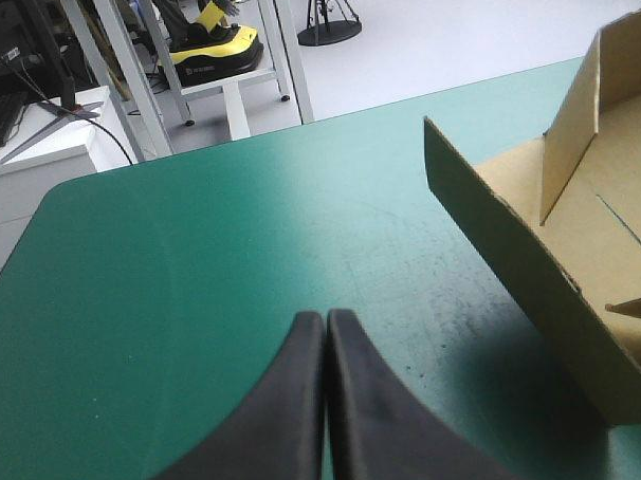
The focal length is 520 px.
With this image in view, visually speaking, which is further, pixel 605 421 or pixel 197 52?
pixel 197 52

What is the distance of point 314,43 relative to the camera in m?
3.381

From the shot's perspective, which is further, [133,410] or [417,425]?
[133,410]

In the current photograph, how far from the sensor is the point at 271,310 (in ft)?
1.297

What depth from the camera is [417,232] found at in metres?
0.447

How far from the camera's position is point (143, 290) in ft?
1.420

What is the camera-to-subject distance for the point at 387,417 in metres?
0.076

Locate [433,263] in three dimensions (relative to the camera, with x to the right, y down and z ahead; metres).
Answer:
(0.088, 0.019, 0.413)

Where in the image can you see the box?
(557, 248)

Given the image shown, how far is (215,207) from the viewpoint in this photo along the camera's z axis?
51.7 cm

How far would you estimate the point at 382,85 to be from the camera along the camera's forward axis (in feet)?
8.804

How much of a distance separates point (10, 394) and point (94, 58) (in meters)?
1.742

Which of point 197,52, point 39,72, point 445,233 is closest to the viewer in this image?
point 445,233

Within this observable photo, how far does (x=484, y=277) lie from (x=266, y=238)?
0.188 meters

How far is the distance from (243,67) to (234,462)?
324.9 centimetres

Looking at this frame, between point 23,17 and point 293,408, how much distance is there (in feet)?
5.052

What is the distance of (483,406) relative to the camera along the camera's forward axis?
1.024ft

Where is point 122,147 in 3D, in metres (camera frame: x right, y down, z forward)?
(-0.624, -0.293, 1.641)
